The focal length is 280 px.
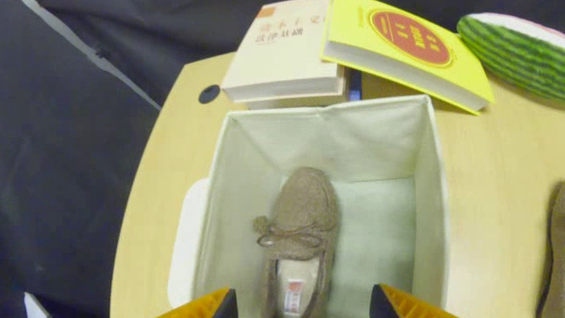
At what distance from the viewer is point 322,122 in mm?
260

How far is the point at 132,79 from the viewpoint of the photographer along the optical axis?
832mm

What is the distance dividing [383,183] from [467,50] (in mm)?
325

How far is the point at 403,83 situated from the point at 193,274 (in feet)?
1.170

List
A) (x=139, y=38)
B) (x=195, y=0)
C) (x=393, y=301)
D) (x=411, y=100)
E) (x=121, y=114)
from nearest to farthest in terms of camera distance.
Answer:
1. (x=393, y=301)
2. (x=411, y=100)
3. (x=195, y=0)
4. (x=139, y=38)
5. (x=121, y=114)

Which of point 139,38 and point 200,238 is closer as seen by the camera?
point 200,238

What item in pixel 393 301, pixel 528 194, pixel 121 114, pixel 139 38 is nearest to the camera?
pixel 393 301

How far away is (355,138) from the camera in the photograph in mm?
275

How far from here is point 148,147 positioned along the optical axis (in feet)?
1.916

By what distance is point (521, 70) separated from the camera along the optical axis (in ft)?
0.953

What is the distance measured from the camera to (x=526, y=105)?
334mm

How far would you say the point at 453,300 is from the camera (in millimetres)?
245

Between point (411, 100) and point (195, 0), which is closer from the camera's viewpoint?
point (411, 100)

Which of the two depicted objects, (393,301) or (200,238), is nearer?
(393,301)

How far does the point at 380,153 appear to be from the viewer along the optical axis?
0.291 meters

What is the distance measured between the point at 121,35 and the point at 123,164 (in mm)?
495

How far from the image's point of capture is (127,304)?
0.389 metres

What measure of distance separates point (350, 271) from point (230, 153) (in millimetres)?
214

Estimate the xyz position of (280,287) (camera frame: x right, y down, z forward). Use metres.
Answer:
(-0.005, 0.172, 0.294)

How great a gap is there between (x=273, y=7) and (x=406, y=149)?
0.432 m

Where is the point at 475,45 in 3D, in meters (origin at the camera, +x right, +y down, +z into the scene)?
(0.315, -0.235, 0.350)

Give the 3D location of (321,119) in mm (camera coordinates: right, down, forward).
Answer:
(35, -43, 255)

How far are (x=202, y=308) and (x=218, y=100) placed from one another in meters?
0.523
